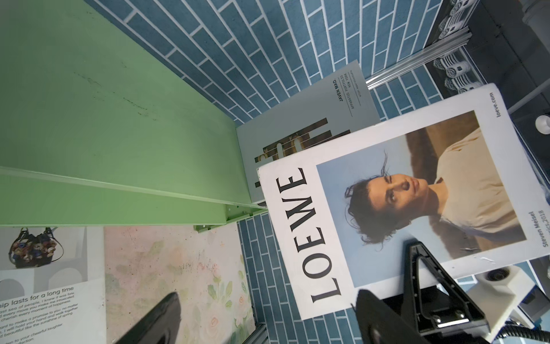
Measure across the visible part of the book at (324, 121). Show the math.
Physical span: about 27.4 cm
Opposite edges: (244, 167), (370, 95)
Apparent span = sqrt((370 - 244)^2 + (167 - 95)^2) = 145 px
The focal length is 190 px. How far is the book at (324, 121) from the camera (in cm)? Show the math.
Depth = focal length * physical span / apparent span = 190 * 27.4 / 145 = 35.9 cm
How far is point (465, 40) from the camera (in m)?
0.61
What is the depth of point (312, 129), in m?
0.38
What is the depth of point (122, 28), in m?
0.40
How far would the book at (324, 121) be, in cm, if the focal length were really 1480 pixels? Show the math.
Depth = focal length * physical span / apparent span = 1480 * 27.4 / 145 = 279.7 cm
